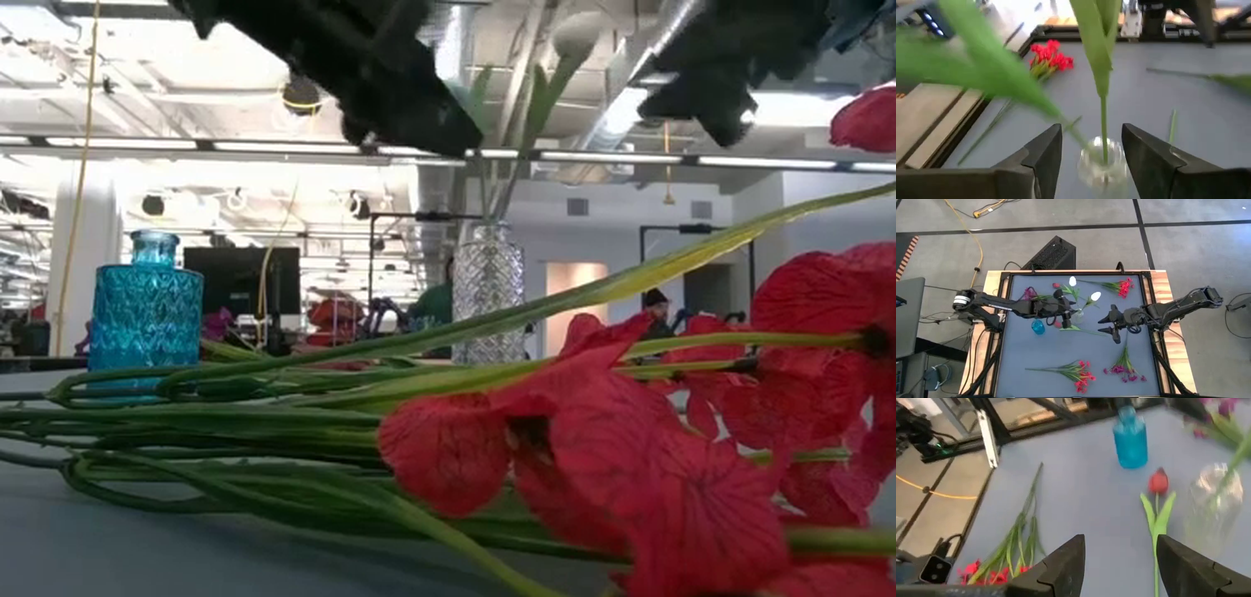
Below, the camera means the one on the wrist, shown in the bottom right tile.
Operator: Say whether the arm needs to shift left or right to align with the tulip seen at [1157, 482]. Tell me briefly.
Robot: Relative to the end effector, the tulip seen at [1157, 482] falls on the right.
